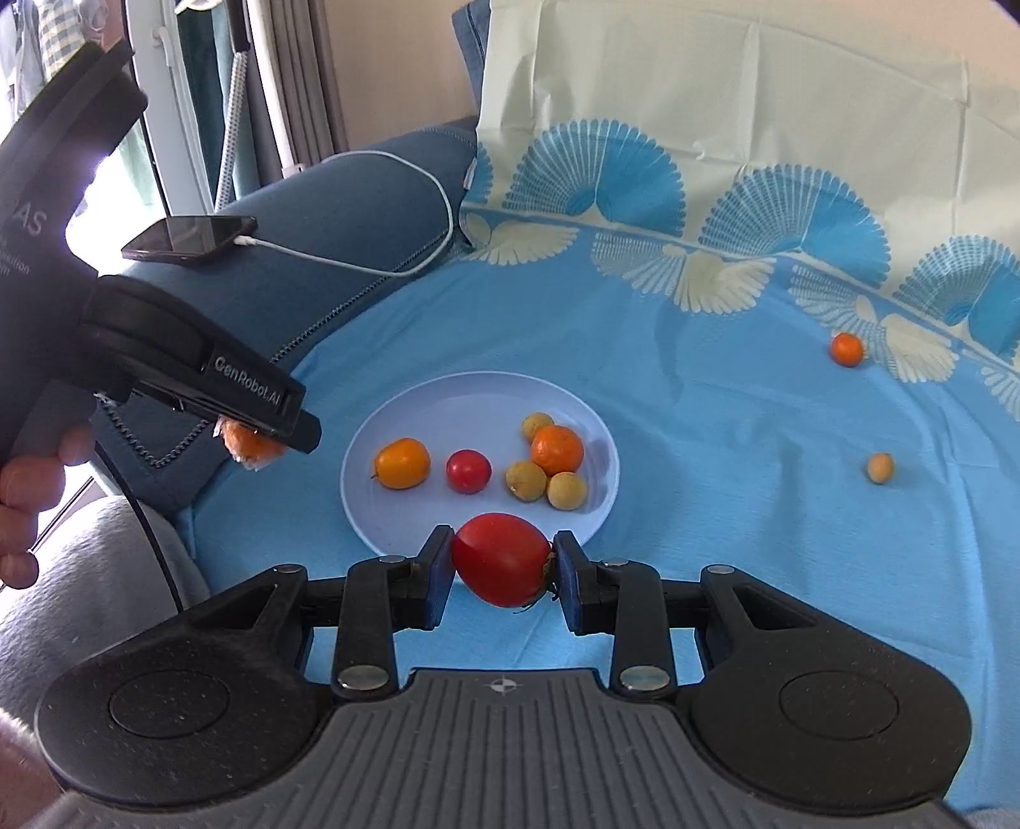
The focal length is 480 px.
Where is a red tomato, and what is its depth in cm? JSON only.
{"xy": [501, 553], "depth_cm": 12.2}
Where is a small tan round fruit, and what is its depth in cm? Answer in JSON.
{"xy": [568, 490], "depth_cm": 32.0}
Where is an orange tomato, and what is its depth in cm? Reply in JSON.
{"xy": [558, 450], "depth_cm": 33.7}
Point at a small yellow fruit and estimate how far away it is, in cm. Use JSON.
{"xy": [540, 418], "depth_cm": 36.9}
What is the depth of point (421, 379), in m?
0.441
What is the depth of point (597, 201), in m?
0.627
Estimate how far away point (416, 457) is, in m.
0.337
